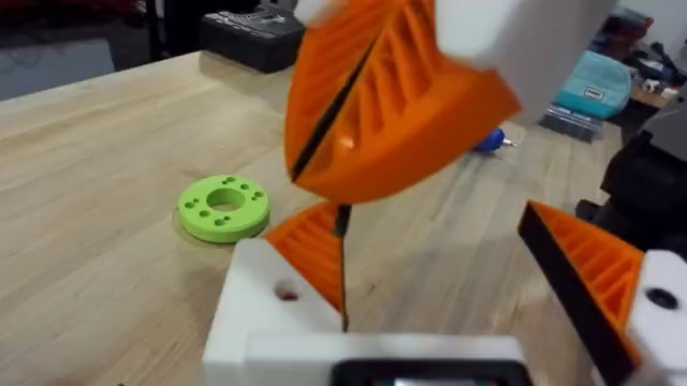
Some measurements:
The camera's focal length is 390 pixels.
The estimated depth of point [108, 362] from the camera is 27.0 cm.
Between point [44, 72] and the white holder @ [263, 321], the one closer to the camera is the white holder @ [263, 321].
Between point [75, 279] and point [251, 262], the object deeper in the scene is point [75, 279].
Point [483, 117] lies at roughly 11.1 cm from the camera.
